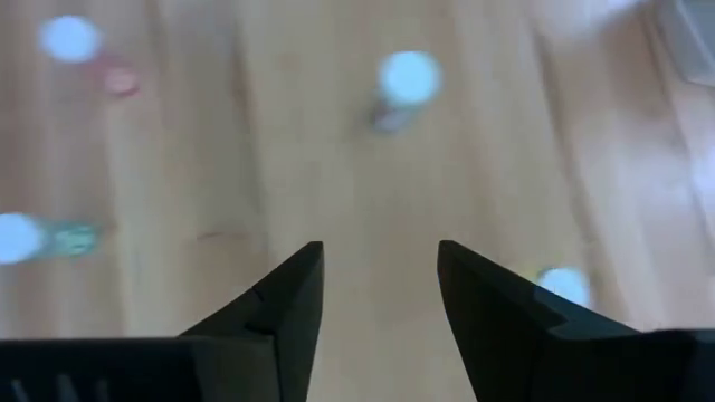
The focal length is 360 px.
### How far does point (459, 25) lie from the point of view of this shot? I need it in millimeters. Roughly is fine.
246

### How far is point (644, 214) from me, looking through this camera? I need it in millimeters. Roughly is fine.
289

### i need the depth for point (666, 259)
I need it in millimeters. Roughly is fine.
286

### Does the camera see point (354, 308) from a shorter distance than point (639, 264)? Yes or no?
Yes

